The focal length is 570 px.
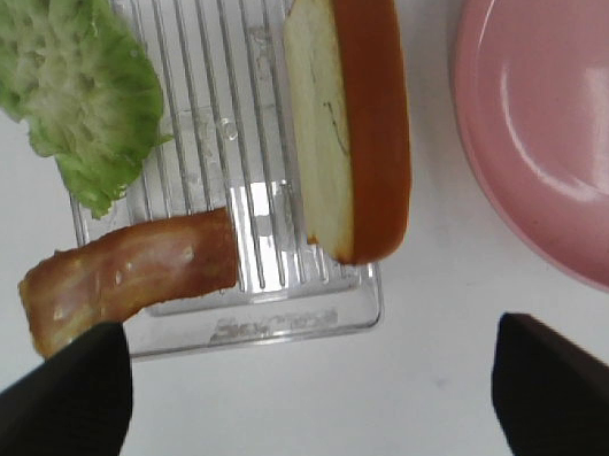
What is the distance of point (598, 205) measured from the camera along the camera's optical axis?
28.6cm

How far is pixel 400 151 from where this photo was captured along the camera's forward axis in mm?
163

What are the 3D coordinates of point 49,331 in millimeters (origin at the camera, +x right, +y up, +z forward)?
(-101, -41, 230)

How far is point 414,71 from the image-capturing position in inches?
11.37

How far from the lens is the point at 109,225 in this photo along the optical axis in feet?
1.00

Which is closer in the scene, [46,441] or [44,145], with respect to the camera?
[46,441]

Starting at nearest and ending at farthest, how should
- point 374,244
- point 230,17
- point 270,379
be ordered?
point 374,244
point 230,17
point 270,379

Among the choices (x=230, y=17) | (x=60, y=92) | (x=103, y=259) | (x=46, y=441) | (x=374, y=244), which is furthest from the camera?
(x=230, y=17)

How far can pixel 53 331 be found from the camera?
0.759 feet

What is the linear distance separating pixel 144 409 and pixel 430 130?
21.5 centimetres

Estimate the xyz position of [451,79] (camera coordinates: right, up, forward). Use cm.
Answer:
(7.5, 7.6, 28.9)

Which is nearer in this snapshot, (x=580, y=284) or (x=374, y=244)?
(x=374, y=244)

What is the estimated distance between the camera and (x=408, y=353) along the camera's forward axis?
30.5 centimetres

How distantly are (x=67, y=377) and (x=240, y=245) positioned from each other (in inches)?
8.23

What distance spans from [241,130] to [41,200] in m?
0.11

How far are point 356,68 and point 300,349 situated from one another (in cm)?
18.8

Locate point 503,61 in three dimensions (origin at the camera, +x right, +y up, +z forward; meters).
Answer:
(0.098, 0.082, 0.279)

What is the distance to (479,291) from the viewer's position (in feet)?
0.98

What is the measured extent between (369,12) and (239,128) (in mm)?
149

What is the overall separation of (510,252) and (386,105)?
0.17 meters

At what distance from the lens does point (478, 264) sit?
0.30 metres

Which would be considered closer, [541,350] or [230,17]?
[541,350]

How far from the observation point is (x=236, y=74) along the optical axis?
29.3 cm
